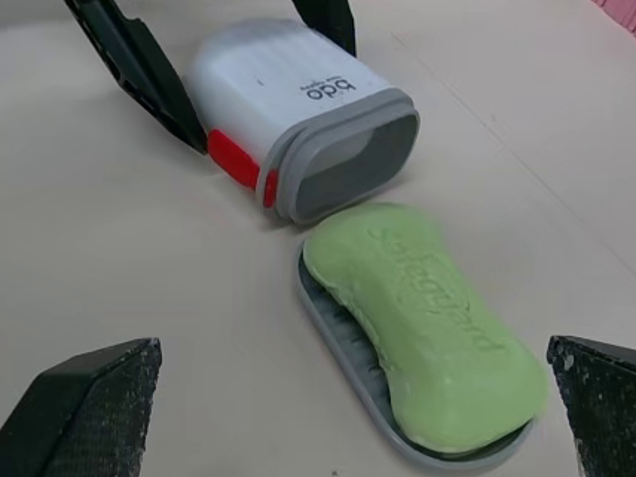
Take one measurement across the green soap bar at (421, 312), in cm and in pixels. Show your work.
Actual span ≈ 8.9 cm
Endpoints: (360, 207), (497, 440)
Apparent span = √((497 − 360)² + (440 − 207)²) = 270 px
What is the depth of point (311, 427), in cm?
17.7
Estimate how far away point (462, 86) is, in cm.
31.4
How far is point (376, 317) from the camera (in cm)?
18.3
